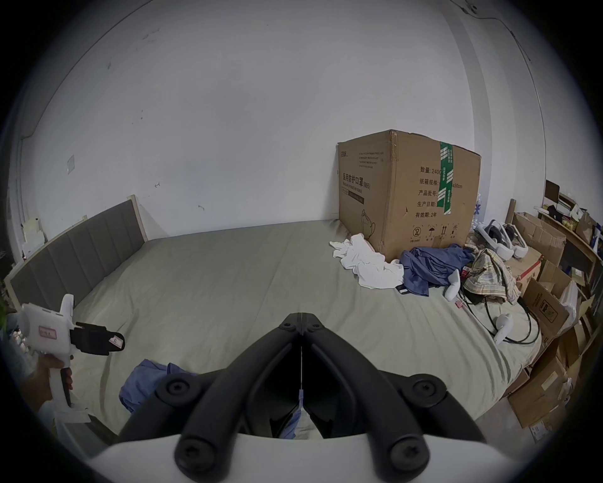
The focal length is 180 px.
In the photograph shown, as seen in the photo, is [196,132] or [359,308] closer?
[359,308]

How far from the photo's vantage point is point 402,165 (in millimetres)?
485

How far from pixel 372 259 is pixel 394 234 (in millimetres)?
121

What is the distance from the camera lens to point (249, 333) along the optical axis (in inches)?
16.09

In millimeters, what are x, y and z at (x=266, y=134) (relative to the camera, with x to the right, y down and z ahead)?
(-209, -643, 935)

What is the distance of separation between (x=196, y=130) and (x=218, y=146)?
0.20 m

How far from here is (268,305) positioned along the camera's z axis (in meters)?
0.50

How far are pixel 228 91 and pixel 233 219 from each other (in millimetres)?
843

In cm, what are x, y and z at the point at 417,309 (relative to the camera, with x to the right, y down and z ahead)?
(34.0, 19.6, 42.9)

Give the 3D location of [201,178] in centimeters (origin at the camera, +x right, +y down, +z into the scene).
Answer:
(-65.2, -41.2, 100.0)

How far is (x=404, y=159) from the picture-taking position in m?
0.48

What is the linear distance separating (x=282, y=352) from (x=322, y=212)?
1.15 metres

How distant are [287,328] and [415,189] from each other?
63.3 cm

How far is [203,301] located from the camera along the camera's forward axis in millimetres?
512

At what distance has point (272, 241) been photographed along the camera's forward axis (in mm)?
912

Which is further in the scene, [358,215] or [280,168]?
[280,168]

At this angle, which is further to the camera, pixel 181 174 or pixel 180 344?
pixel 181 174

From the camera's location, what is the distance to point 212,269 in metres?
0.69

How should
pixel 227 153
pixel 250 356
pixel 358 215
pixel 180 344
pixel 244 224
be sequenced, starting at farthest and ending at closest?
pixel 244 224 > pixel 227 153 > pixel 358 215 > pixel 180 344 > pixel 250 356

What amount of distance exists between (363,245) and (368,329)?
378 mm

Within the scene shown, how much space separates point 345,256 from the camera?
0.69 meters

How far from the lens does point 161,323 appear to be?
407mm

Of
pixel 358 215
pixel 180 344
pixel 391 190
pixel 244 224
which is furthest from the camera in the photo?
pixel 244 224
